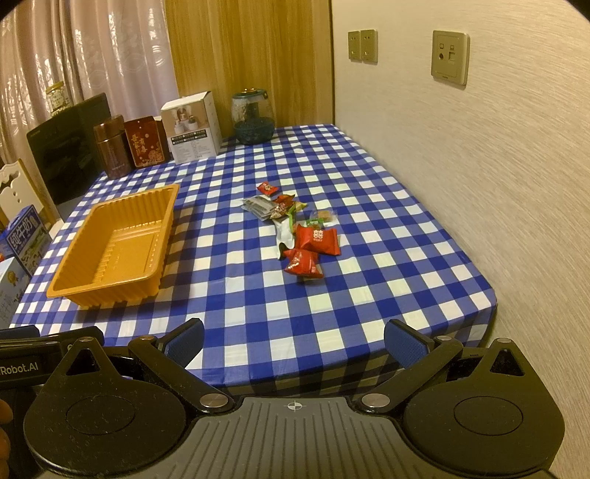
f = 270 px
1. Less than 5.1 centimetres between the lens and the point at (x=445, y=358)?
No
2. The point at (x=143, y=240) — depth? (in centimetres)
48.6 centimetres
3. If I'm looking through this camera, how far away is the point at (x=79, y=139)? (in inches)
29.5 inches
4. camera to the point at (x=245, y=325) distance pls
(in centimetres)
33.1 centimetres
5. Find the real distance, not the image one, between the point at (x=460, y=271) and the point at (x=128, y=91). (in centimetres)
187.7 centimetres
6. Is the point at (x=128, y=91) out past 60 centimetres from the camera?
Yes
